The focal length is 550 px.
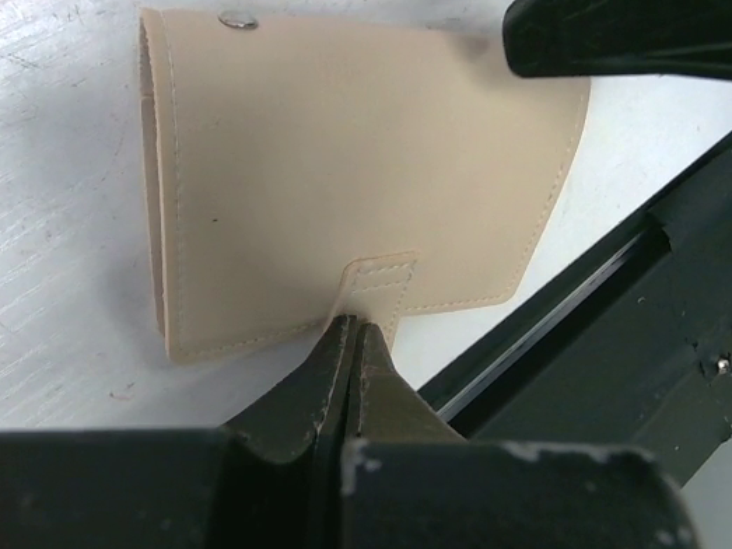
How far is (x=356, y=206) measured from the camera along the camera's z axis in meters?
0.12

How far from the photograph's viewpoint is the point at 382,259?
13.6 cm

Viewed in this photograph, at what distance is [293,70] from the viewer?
0.10 m

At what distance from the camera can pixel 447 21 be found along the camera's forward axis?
0.15m

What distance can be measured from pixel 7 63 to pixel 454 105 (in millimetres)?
89

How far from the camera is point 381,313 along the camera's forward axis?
0.487 feet

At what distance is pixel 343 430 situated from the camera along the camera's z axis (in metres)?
0.08

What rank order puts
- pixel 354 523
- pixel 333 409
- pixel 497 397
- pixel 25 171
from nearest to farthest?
pixel 354 523, pixel 333 409, pixel 25 171, pixel 497 397

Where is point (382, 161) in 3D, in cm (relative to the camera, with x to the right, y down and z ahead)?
(0.4, -2.5, 12.0)

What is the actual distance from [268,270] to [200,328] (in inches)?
0.78

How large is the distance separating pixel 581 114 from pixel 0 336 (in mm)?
144

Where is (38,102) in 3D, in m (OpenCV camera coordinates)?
(-0.065, -0.034, 0.109)

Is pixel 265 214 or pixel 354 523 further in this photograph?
pixel 265 214

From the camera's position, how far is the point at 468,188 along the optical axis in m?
0.14

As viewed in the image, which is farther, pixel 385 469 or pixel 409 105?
pixel 409 105

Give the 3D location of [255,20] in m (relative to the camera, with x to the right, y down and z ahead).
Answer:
(-0.020, -0.046, 0.100)

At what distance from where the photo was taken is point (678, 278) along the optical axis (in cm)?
23.2

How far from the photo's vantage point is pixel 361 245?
13.1 cm

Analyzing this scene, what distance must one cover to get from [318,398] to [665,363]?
0.678ft

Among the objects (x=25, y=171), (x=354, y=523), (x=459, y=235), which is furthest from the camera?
(x=459, y=235)

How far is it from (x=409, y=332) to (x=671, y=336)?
14.0 centimetres

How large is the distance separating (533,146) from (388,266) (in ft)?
0.15

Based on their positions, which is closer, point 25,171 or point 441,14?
point 25,171
